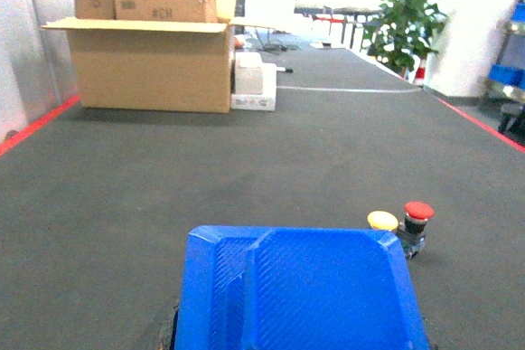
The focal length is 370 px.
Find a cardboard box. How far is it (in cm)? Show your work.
Location: (94, 1)
Edge pixels: (74, 3), (114, 3)
Apparent size = 114 − 74 = 40 px
Real size ≈ 11.3 cm
Distance from the camera = focal length × real size ÷ apparent size = 370 × 11.3 ÷ 40 = 104.5 cm
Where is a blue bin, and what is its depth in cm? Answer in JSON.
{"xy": [301, 324], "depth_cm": 6.5}
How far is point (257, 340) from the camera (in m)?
0.062
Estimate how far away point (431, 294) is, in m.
0.484
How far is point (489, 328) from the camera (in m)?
0.436
